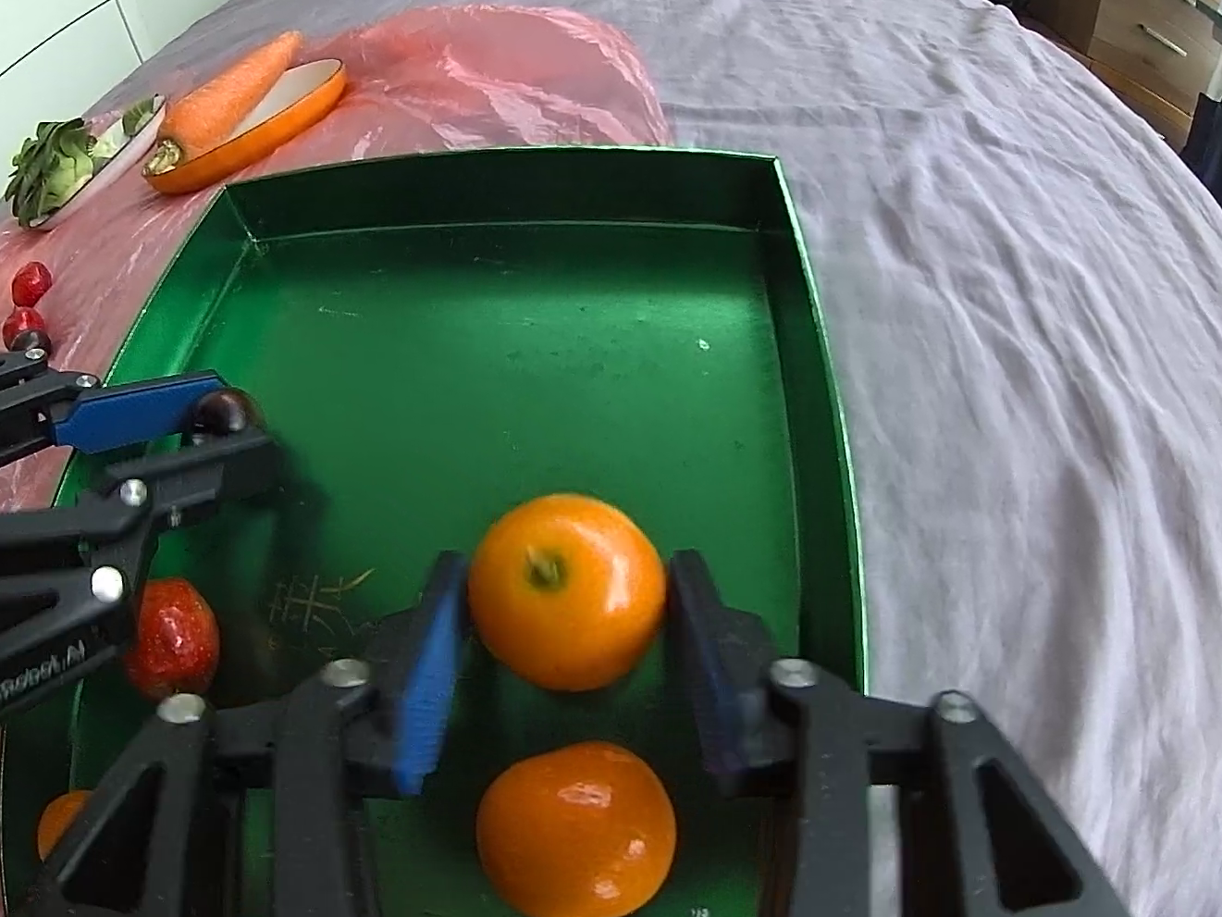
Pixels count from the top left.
(1) Approaching the orange at [566, 591] to sweep it over to the red strawberry at [170, 638]: come at it from the left or right, in camera terms?
Solution: right
(2) From the camera's view, does putting your hand on the left side of the orange at [566, 591] and pushing move the orange at [566, 591] toward the red strawberry at [170, 638]?
Solution: no
